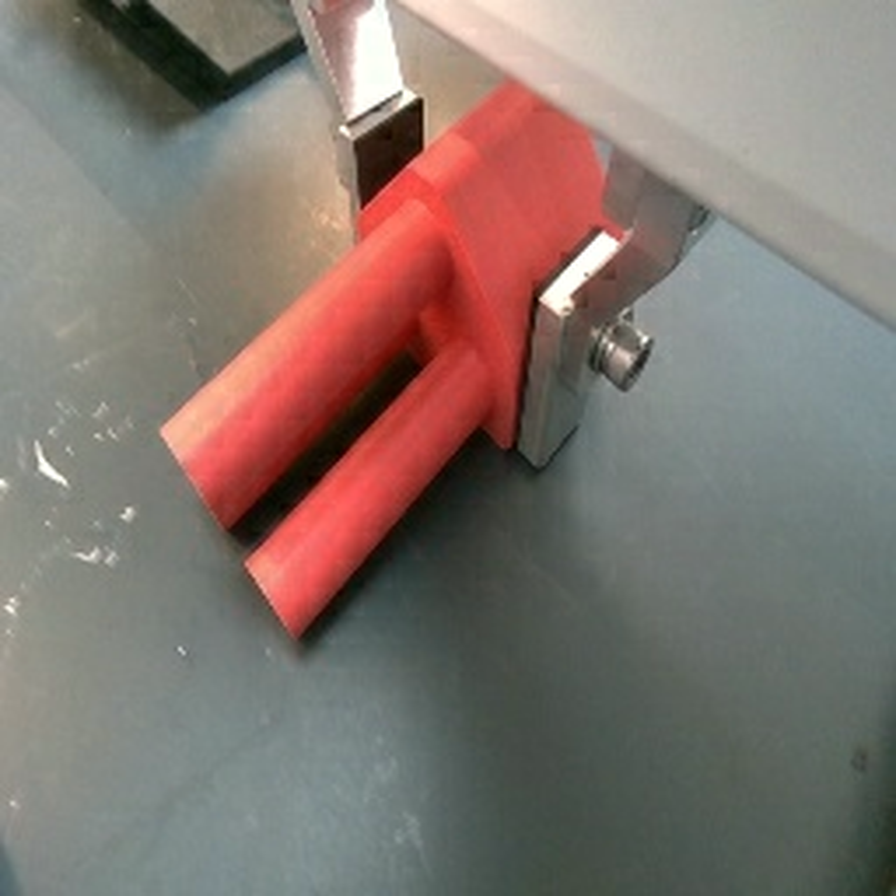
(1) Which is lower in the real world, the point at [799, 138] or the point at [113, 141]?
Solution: the point at [113, 141]
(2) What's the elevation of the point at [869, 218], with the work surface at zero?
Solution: roughly 79 mm
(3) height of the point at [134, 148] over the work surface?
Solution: roughly 0 mm
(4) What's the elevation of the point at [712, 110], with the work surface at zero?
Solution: roughly 80 mm
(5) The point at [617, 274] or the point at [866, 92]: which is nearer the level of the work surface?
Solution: the point at [617, 274]
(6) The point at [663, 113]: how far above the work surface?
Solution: roughly 77 mm
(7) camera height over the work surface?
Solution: roughly 114 mm
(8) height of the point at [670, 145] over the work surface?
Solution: roughly 75 mm
